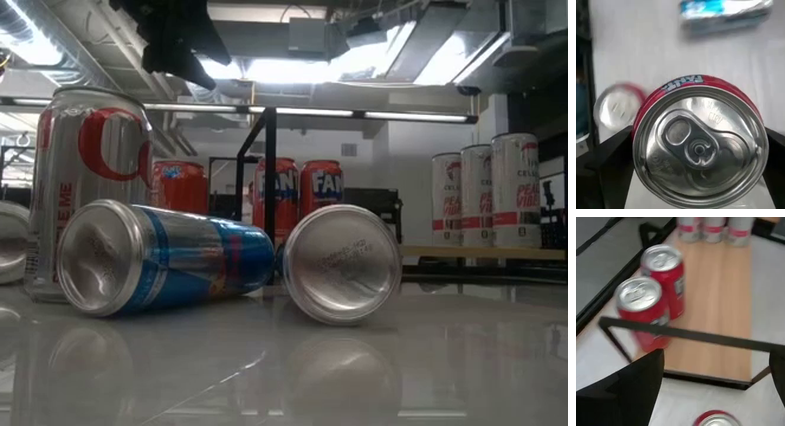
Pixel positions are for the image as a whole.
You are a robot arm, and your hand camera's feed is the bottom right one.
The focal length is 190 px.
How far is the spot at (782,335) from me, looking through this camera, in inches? That's 15.0 inches.
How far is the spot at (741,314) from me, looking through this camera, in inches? That's 14.1 inches.
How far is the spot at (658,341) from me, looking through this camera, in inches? That's 11.2 inches.
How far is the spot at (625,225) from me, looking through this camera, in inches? That's 83.2 inches.
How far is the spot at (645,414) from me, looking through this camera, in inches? That's 3.2 inches.
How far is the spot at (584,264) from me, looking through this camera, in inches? That's 70.8 inches.
